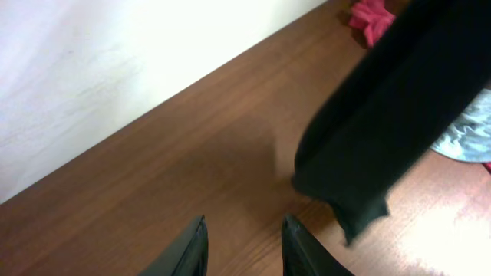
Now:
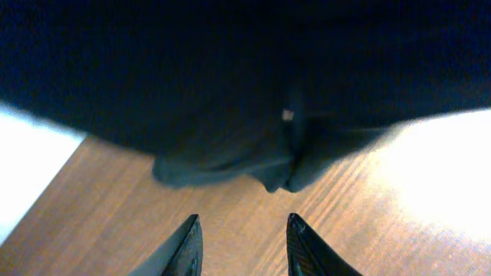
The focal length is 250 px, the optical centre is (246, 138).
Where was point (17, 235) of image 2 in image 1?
[40, 186]
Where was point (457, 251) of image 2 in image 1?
[378, 268]
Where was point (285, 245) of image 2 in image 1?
[265, 241]
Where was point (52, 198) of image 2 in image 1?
[83, 164]
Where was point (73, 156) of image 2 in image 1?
[112, 136]
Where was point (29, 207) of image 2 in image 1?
[60, 165]
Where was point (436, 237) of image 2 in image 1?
[367, 256]
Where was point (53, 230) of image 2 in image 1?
[75, 189]
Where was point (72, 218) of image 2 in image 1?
[96, 183]
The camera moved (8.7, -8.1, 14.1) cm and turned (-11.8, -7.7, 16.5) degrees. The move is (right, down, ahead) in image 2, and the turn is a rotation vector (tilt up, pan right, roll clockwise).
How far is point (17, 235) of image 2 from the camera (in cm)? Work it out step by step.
Match in image 1: (40, 186)
Lens distortion: small
With the camera's turn undone = (40, 186) rotated by (11.8, 7.7, -16.5) degrees = (109, 178)
Disparity in x = 109 − 17 = 92 px
Pixels from centre = 109 − 246 = -137 px
Depth = (focal length × move right − pixels from centre × move ahead) ÷ disparity = (250 × 8.7 − (-137) × 14.1) ÷ 92 = (2175 − (-1931.7)) ÷ 92 = 4106.7 ÷ 92 = 44.6 cm
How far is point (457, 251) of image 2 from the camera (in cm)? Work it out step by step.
Match in image 1: (378, 268)
Lens distortion: small
With the camera's turn undone = (378, 268) rotated by (11.8, 7.7, -16.5) degrees = (439, 170)
Disparity in y = 170 − 251 = -81 px
Pixels from centre = 170 − 138 = 32 px
Depth = (focal length × move down − pixels from centre × move ahead) ÷ disparity = (250 × (-8.1) − 32 × 14.1) ÷ (-81) = (-2025 − 451.2) ÷ (-81) = -2476.2 ÷ (-81) = 30.6 cm
